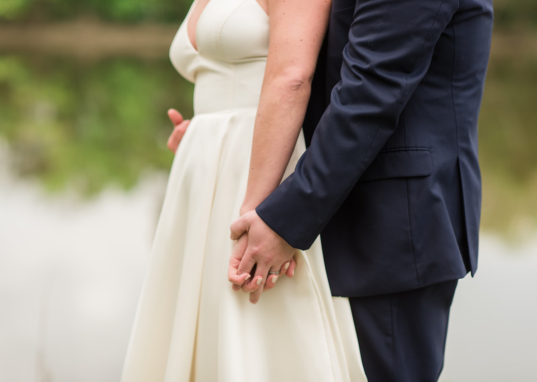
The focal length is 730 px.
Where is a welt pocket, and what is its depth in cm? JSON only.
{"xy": [399, 163], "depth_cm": 140.8}
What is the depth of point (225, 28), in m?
1.51
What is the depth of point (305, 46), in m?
1.42
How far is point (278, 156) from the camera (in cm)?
144.2
